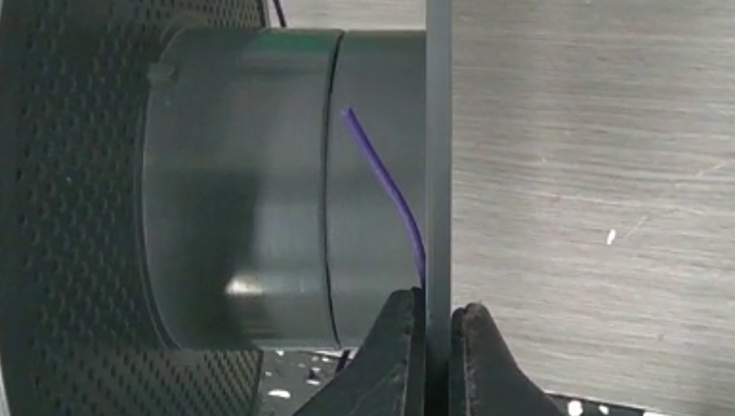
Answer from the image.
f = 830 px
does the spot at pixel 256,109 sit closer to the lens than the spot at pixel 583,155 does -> yes
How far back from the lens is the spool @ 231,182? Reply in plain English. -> 17.0 cm, roughly.
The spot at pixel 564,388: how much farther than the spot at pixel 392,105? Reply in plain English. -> The spot at pixel 564,388 is 29.1 cm farther back.
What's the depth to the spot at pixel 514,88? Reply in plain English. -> That's 43.0 cm.
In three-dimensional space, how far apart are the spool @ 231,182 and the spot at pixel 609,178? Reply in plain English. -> The distance is about 29.5 cm.
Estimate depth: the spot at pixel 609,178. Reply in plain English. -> I'd say 42.2 cm.
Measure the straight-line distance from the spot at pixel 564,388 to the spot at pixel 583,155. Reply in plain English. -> It comes to 13.4 cm.
